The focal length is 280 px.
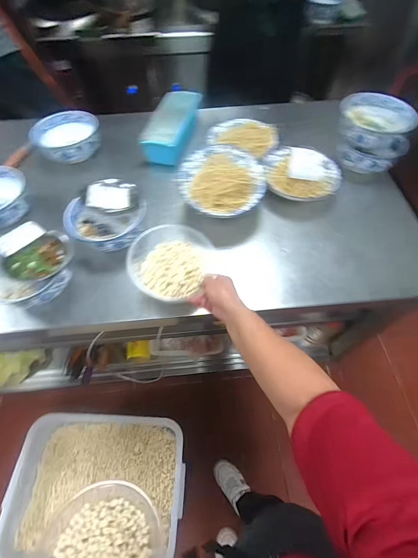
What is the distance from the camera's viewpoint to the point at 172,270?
559mm

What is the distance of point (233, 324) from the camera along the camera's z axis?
0.435 m

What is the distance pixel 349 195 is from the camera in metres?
0.732

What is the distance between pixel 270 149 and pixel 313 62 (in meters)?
1.162

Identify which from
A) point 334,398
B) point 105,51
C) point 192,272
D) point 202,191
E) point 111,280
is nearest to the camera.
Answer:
point 334,398

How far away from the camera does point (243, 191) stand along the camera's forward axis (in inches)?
25.41

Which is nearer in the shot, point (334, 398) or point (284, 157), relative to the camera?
point (334, 398)

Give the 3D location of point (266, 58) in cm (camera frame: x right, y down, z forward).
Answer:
(28.5, -108.5, 138.3)

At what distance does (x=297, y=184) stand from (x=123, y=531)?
768 mm

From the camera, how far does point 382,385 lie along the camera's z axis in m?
1.177

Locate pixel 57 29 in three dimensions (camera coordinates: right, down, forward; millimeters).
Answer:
(-729, -1205, 1364)

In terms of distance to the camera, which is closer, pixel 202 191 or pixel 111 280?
pixel 202 191

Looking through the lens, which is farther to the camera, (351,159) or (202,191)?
(351,159)

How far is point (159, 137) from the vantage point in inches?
32.34

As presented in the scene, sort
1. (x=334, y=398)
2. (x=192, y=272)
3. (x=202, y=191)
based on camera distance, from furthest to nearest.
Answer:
1. (x=202, y=191)
2. (x=192, y=272)
3. (x=334, y=398)

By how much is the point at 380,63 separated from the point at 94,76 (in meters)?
1.533

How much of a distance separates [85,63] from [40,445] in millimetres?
1714

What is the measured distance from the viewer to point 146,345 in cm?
104.3

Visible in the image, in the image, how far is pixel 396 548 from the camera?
0.543 ft

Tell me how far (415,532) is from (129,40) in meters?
1.892

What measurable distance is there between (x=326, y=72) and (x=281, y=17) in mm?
436

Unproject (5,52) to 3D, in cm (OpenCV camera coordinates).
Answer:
(-71.6, -79.6, 99.6)

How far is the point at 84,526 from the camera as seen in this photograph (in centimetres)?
40.9
